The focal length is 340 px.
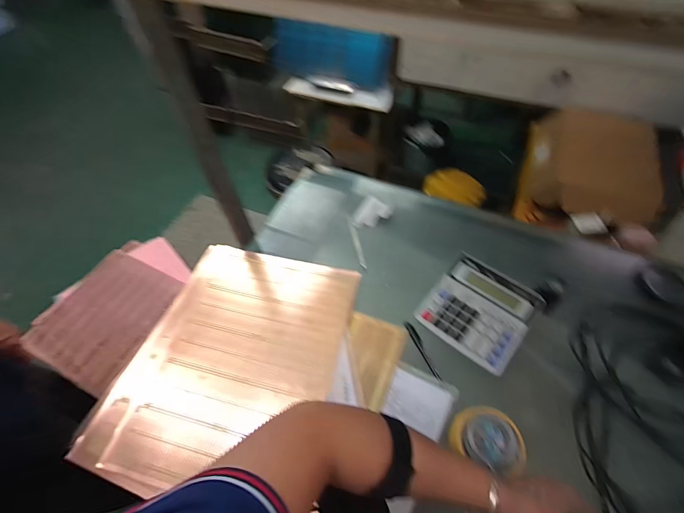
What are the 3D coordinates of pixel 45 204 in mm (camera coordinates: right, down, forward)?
(-1800, -315, 2086)

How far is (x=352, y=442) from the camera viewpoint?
292 mm

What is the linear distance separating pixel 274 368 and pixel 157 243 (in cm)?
70.4

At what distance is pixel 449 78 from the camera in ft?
4.659

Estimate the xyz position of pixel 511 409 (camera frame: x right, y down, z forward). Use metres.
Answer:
(0.340, 0.308, 0.689)

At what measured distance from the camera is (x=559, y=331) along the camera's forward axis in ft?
1.886

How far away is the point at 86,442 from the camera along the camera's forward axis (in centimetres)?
52.4

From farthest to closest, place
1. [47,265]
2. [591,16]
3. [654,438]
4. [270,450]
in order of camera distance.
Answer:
[47,265], [654,438], [270,450], [591,16]

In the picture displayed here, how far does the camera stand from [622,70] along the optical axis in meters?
1.121

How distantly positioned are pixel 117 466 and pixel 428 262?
605mm

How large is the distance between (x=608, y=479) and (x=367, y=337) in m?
0.384

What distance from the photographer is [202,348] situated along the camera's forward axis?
1.972 feet

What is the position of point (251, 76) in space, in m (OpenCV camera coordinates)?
(-0.511, -1.013, 1.926)

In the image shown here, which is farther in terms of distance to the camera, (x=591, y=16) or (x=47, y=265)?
(x=47, y=265)

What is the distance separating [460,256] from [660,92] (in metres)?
0.947

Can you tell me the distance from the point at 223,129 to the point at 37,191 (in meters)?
1.181

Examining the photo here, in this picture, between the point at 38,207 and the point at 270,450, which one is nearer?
the point at 270,450

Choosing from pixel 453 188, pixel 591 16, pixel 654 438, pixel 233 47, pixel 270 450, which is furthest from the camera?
pixel 233 47

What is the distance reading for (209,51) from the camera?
192.6 cm

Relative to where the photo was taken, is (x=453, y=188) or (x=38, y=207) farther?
(x=38, y=207)

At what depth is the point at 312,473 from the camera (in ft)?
0.834

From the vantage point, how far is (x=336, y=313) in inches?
24.04

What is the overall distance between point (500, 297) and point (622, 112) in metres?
0.993
